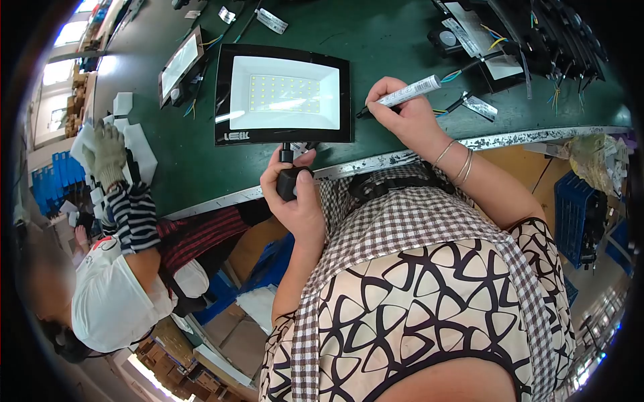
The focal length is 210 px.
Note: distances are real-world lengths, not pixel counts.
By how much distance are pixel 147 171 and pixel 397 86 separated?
0.705 metres

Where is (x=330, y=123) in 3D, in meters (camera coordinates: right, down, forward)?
(0.002, -0.107, 0.270)

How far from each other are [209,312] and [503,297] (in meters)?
1.724

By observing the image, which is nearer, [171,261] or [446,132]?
[446,132]

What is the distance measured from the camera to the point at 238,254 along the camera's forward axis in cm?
142.9

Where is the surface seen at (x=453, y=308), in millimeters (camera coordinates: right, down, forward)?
(104, 90, 131)

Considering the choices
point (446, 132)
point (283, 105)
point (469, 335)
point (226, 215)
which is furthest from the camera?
point (226, 215)

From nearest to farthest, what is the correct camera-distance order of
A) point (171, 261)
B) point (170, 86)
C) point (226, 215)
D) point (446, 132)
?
point (446, 132), point (170, 86), point (171, 261), point (226, 215)

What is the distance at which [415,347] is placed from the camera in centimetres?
11.9

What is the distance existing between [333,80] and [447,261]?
26.6 cm

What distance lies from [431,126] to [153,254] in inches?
21.35

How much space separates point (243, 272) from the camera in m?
1.436

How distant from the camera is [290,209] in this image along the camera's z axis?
25.0 centimetres

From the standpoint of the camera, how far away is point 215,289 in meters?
1.342

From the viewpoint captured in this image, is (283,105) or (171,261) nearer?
(283,105)

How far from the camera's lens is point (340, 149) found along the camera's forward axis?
32.3 centimetres

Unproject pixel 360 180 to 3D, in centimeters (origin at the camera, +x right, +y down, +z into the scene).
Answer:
(5.7, -3.8, 37.4)

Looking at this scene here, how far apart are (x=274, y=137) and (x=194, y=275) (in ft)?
1.498

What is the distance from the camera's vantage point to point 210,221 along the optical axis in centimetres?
55.1

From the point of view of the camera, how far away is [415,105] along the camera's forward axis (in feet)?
0.668

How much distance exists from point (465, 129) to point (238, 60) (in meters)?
0.335

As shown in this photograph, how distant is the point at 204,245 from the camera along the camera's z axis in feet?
1.646

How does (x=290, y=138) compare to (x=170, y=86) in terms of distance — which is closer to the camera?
(x=290, y=138)
